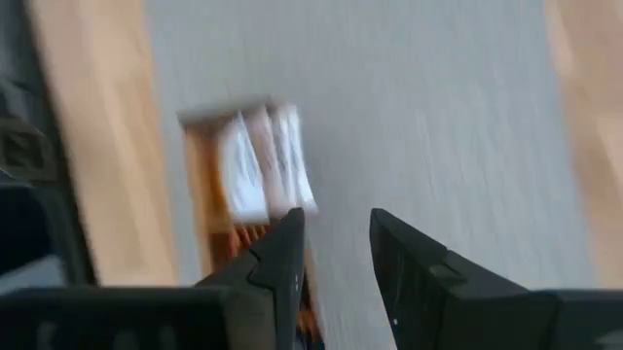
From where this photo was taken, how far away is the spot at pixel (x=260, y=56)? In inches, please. 11.2 in.
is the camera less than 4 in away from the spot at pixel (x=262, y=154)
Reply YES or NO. NO.
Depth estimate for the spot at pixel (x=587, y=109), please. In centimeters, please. 27.7 cm.
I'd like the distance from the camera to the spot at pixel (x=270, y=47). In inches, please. 11.2 in.
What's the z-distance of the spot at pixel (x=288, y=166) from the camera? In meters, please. 0.217 m.
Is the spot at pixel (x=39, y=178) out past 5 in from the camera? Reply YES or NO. YES.
